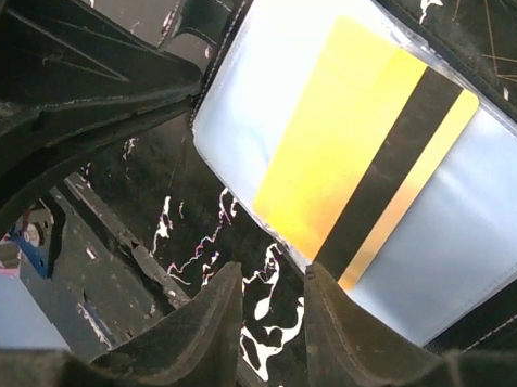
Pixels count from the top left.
Q1. From the viewpoint of someone looking back toward the camera, is the gold credit card near column 380, row 118 on their left or right?
A1. left

Q2. Suppose two copies of the gold credit card near column 380, row 118 slid sideways at the same speed in opposite directions. Which way, left or right, is the one that exits the photo first going?
A2. right

